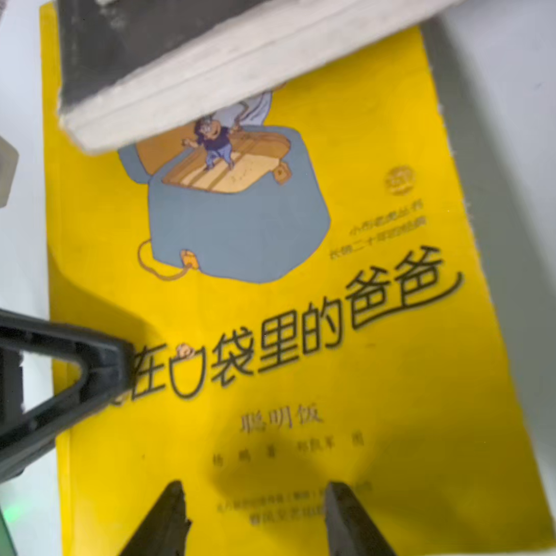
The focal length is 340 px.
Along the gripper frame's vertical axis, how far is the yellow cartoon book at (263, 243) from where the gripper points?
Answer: 5.5 cm up
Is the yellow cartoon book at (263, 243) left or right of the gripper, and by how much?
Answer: 0.4 cm right
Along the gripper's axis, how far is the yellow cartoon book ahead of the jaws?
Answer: 4.5 cm
